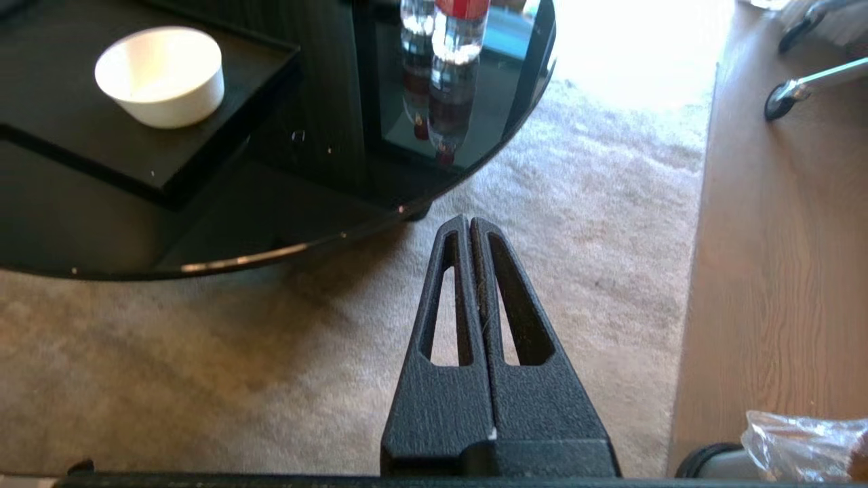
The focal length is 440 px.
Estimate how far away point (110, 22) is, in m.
0.546
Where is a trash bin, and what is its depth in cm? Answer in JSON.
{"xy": [719, 462], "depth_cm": 67.1}
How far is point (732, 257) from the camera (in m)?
0.951
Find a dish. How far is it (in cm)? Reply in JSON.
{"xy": [160, 74], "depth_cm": 48.1}
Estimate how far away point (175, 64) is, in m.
0.481
